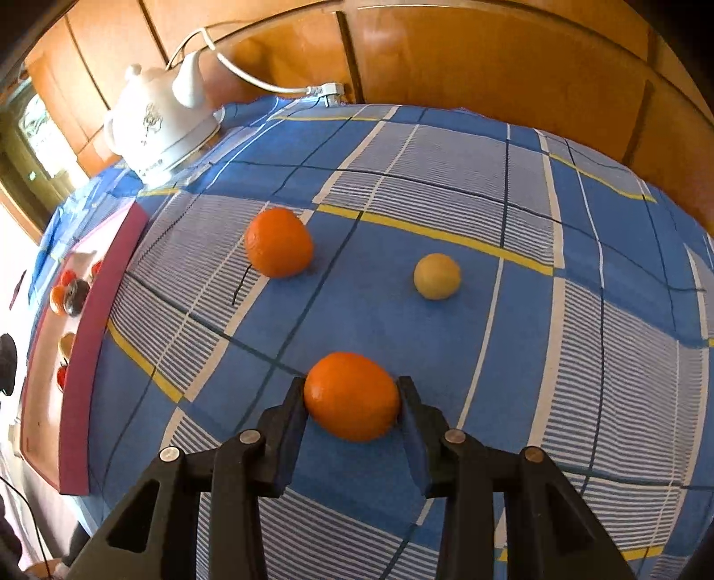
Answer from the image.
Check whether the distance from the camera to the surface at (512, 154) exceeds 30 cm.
no
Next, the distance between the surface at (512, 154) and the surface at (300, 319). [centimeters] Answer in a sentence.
The distance is about 23 cm.
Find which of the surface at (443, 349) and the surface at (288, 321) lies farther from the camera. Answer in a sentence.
The surface at (288, 321) is the farther one.
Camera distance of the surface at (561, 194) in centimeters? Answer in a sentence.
It's roughly 16 cm from the lens.
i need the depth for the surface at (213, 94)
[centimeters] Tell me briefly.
35 cm from the camera.
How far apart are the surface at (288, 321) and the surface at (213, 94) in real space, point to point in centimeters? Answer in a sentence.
I get 51 cm.
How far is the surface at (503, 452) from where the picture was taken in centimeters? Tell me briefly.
Depth: 7 cm.
